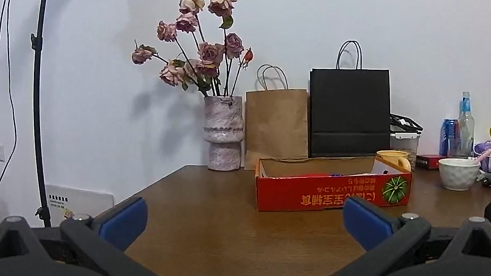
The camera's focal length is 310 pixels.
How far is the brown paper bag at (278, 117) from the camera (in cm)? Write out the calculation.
Actual size ≈ 20.4 cm
Opposite edges: (245, 117), (307, 117)
Size in pixels = 307 - 245 = 62 px
Distance = focal length · actual size / size in pixels = 310 · 20.4 / 62 = 102.0 cm
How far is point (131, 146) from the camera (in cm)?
114.1
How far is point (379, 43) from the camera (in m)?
0.98
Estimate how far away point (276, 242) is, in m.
0.44
